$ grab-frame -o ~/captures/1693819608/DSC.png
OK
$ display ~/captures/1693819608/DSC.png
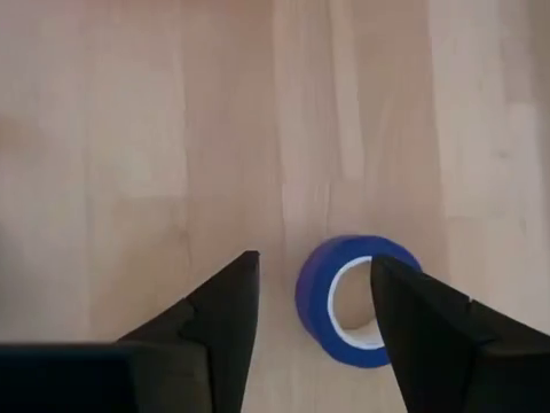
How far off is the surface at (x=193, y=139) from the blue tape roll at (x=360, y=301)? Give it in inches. 4.6 in
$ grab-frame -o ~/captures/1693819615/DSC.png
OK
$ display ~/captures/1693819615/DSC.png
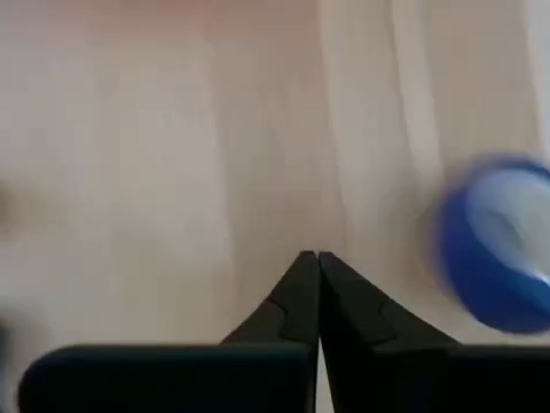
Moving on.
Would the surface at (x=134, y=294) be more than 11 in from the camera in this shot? no
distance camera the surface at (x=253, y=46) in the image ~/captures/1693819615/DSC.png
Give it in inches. 6.4 in
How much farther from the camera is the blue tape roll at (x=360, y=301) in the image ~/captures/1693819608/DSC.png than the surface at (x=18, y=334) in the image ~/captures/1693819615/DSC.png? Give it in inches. 1.4 in
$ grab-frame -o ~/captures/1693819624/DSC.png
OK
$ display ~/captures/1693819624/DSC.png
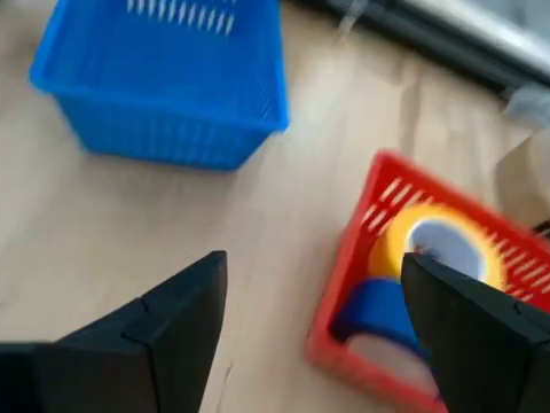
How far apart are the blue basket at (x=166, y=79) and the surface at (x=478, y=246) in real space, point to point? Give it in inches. 8.4 in
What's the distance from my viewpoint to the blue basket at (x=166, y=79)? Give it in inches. 9.7 in
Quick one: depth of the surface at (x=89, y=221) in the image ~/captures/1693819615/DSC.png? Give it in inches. 6.2 in
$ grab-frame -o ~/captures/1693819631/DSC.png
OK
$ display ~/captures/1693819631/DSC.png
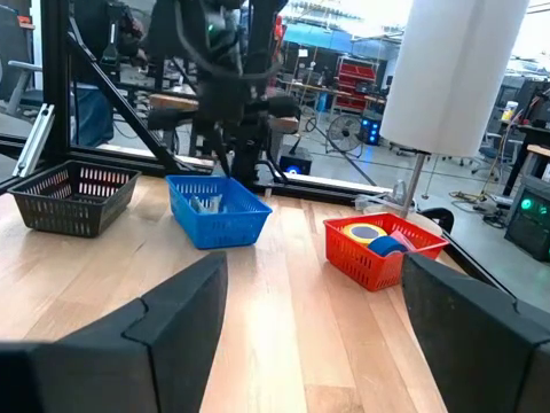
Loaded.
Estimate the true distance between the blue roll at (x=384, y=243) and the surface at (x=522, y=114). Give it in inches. 152.4 in
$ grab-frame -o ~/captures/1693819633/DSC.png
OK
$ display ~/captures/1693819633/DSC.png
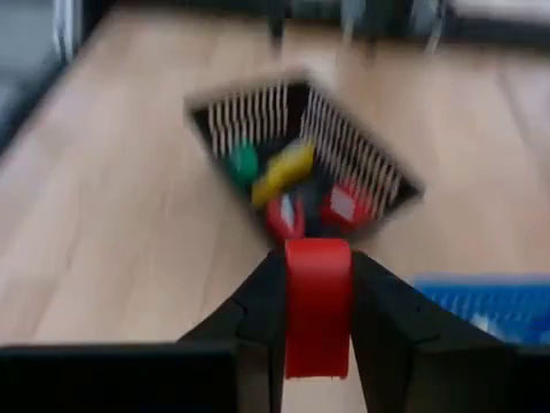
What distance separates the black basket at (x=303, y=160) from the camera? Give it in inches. 11.7 in
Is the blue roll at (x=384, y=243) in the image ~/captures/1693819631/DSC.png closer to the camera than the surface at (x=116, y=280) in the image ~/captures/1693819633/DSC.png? no
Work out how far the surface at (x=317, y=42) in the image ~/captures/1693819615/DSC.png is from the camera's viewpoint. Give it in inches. 6.5 in
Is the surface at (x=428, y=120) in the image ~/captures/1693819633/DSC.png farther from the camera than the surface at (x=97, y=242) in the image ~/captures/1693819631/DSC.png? no
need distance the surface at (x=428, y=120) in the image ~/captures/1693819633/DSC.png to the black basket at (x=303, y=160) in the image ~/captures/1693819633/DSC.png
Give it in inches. 6.1 in
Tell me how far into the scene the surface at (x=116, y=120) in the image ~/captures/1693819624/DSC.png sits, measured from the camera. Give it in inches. 6.7 in
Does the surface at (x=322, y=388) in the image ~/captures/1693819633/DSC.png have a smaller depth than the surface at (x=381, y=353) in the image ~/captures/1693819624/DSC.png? no
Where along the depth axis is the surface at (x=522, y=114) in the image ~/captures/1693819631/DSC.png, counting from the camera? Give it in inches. 137.1 in
